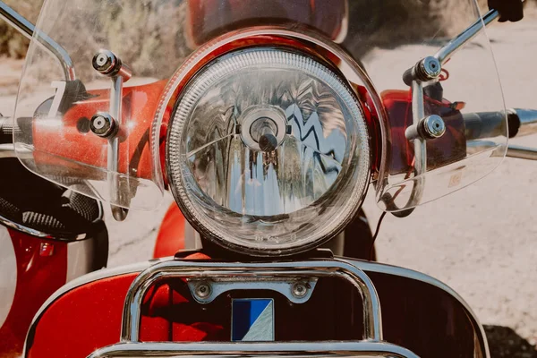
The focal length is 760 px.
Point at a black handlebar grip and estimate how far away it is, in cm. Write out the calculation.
Location: (490, 124)
Endpoints: (465, 126), (519, 123)
Size in the image = √((519 - 465)² + (126 - 123)²) = 54 px
True size ≈ 5.0 cm
Depth = focal length × true size / size in the image = 760 × 5.0 / 54 = 70.4 cm
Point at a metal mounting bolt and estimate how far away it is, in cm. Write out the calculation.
Location: (427, 129)
Endpoints: (404, 134), (445, 123)
Size in the image = √((445 - 404)² + (134 - 123)²) = 42 px
True size ≈ 3.5 cm
Depth = focal length × true size / size in the image = 760 × 3.5 / 42 = 63.3 cm
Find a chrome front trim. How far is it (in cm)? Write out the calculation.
Location: (250, 272)
Endpoints: (130, 288), (371, 285)
Size in the image = √((371 - 130)² + (288 - 285)²) = 241 px
True size ≈ 19.8 cm
Depth = focal length × true size / size in the image = 760 × 19.8 / 241 = 62.4 cm
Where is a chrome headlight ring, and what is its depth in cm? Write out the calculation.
Location: (276, 127)
Endpoints: (213, 43), (308, 249)
Size in the image = √((308 - 213)² + (249 - 43)²) = 227 px
True size ≈ 18.6 cm
Depth = focal length × true size / size in the image = 760 × 18.6 / 227 = 62.3 cm
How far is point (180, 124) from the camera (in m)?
0.608
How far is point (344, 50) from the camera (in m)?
0.646
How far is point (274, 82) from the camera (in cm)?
61.3
